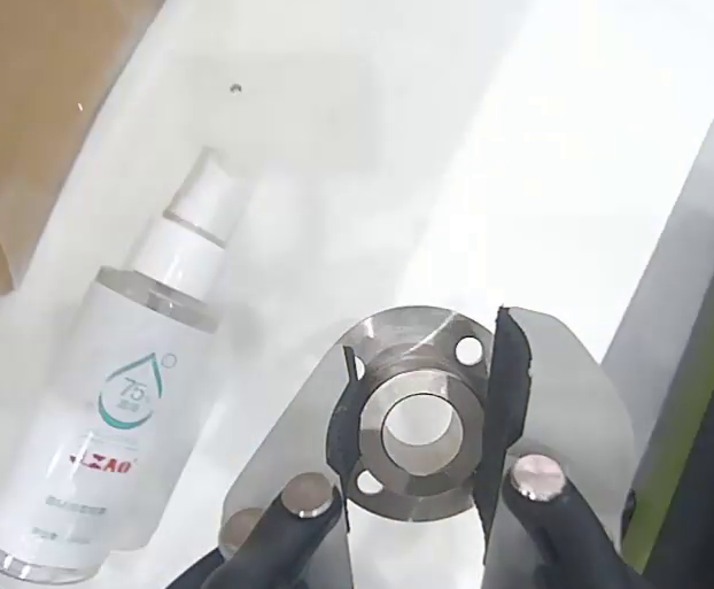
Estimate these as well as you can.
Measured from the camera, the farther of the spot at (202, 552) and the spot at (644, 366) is the spot at (644, 366).
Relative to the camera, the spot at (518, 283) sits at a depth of 0.198 metres.
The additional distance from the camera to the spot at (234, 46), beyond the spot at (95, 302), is 0.040 metres.
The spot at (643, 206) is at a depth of 0.198 metres.
